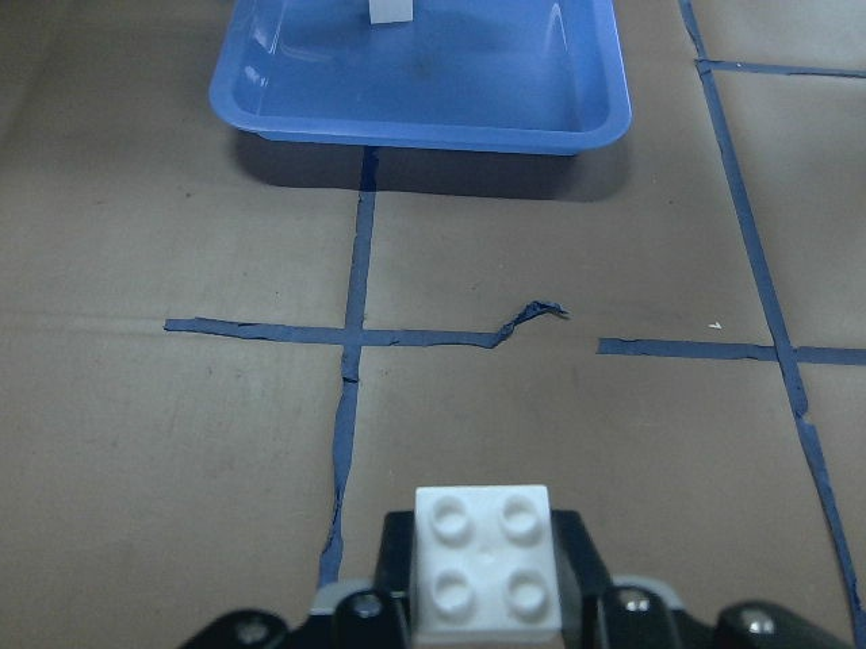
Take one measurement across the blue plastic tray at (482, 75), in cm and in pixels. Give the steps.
Actual span ≈ 26.4 cm
Edge pixels: (214, 77), (624, 77)
Span in the image = 624 − 214 = 410 px
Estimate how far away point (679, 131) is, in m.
0.434
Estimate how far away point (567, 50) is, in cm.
47.0
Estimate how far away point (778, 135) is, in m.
0.437
